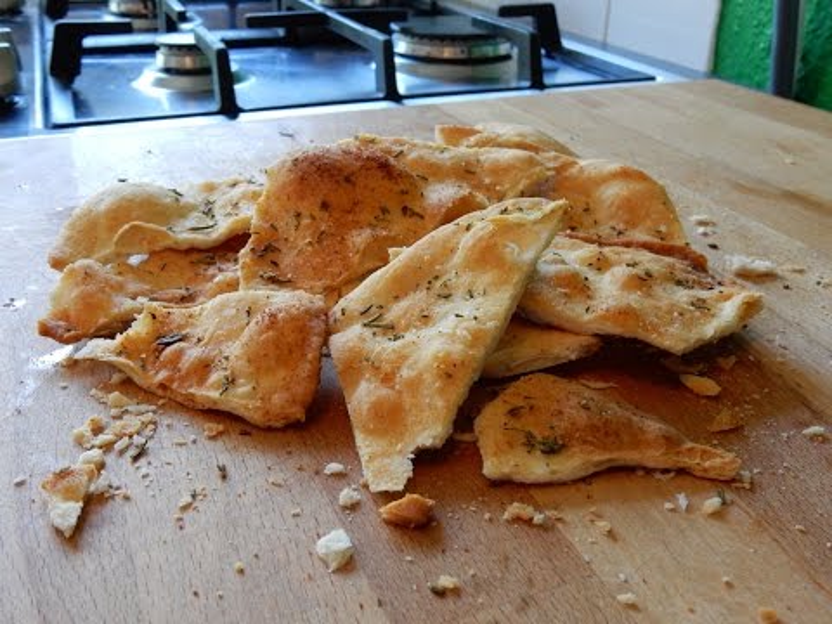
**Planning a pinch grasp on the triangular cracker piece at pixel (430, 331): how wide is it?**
5.5 centimetres.

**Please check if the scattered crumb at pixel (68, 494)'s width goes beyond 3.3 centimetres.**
No.

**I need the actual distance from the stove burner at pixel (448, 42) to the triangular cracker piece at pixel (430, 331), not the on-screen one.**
50.9 centimetres.

